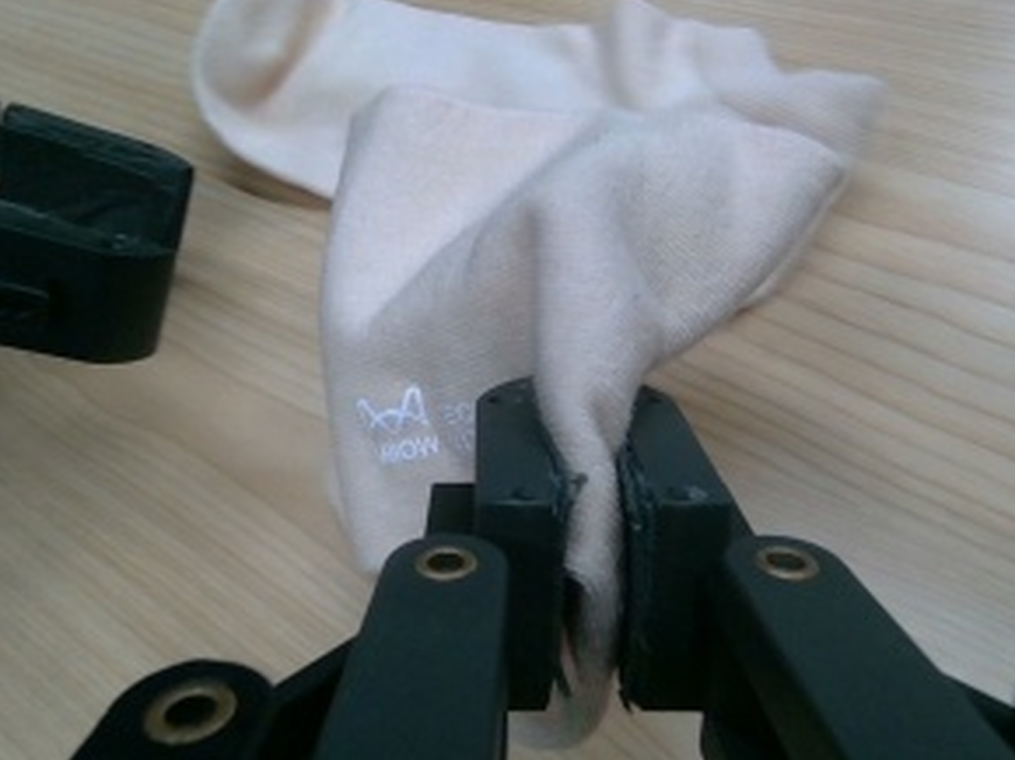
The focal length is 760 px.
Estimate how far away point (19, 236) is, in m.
0.124
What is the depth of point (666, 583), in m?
0.077
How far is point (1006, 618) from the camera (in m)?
0.123
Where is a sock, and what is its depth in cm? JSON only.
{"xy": [306, 43], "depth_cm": 22.4}
